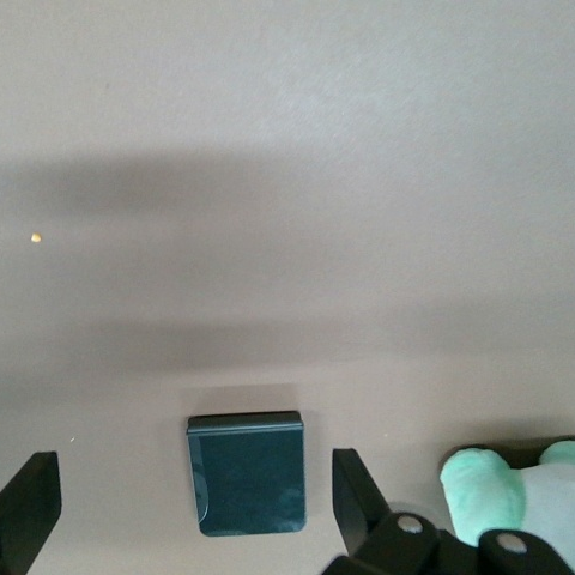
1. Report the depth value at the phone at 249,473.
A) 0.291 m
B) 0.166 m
A
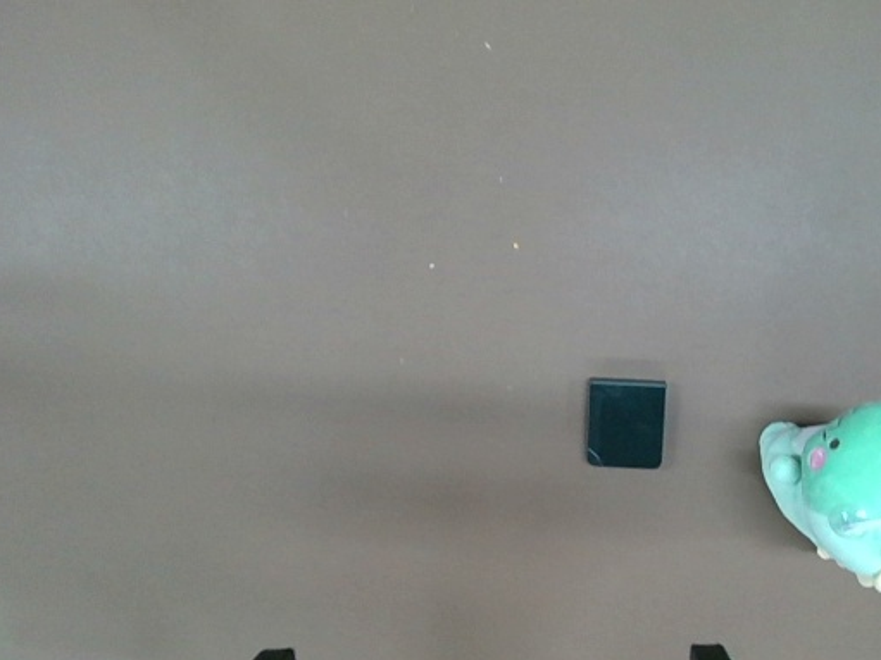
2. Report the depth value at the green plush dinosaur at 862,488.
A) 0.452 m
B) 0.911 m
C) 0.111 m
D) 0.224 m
A
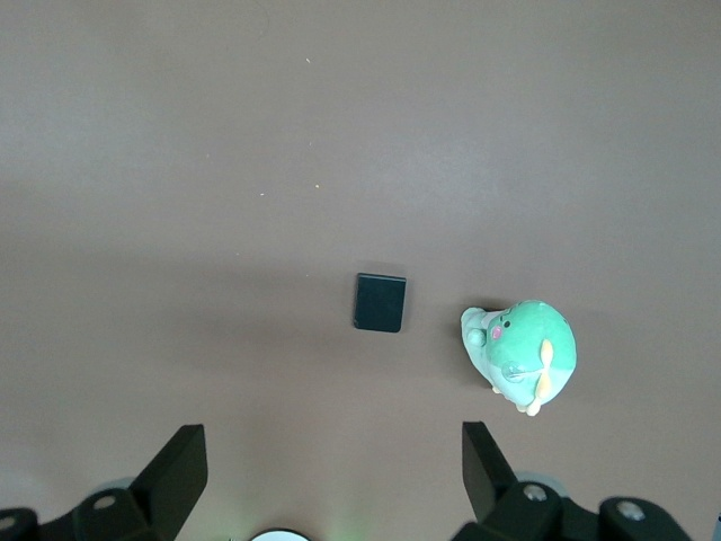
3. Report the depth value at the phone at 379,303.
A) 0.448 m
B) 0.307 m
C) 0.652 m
C
